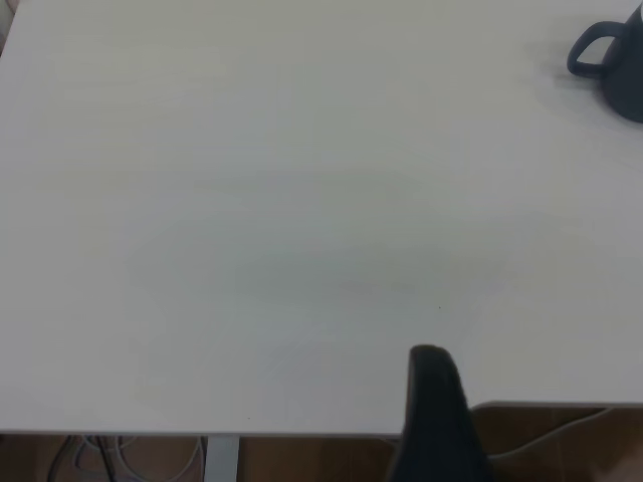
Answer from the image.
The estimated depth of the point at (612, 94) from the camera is 564 millimeters.
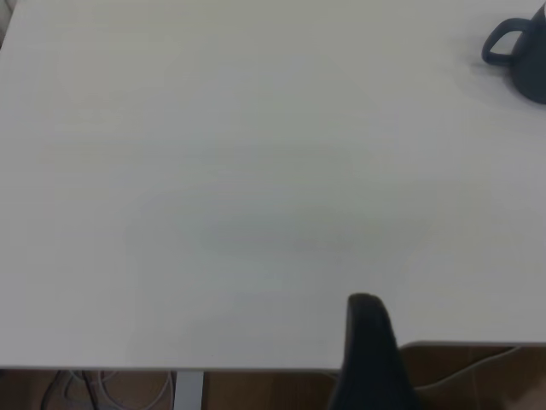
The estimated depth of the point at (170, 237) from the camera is 499 millimeters.
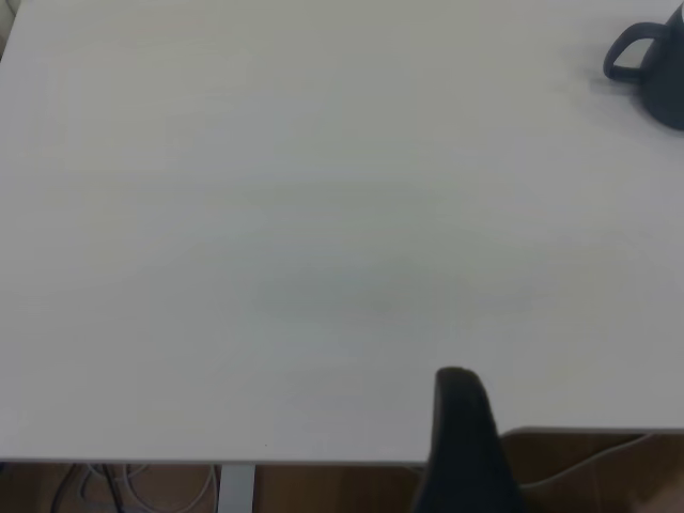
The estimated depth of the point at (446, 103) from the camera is 579 millimeters.
